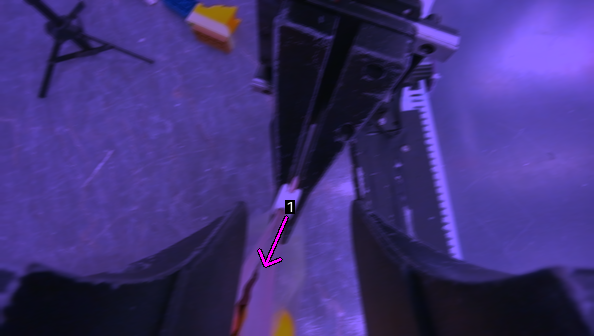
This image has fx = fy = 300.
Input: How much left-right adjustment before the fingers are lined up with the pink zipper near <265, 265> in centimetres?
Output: left by 1.6 cm
